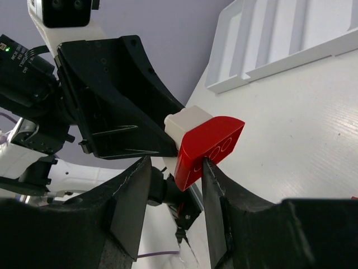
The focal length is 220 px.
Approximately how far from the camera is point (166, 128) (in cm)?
15.8

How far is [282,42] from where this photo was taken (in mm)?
467

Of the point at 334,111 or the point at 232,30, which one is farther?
the point at 232,30

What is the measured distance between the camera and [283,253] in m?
0.032

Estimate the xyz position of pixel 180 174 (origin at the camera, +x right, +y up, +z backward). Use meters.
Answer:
(-0.002, -0.027, -0.144)

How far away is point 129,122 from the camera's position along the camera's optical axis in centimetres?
16.6

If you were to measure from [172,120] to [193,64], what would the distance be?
658 millimetres

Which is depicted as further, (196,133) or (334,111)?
(334,111)

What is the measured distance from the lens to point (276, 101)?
43.8cm

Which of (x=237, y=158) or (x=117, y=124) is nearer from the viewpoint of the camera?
(x=117, y=124)

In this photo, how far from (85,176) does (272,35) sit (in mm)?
532

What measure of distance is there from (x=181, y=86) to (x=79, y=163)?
0.455 m

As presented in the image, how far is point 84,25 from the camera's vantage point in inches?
7.72

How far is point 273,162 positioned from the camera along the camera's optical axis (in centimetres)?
40.1

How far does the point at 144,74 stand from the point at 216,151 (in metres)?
0.099

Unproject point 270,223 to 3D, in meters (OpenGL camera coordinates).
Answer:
(0.014, -0.015, -0.035)

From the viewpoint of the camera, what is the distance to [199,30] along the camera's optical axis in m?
0.723

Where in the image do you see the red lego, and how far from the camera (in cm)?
(207, 146), 14.0 cm
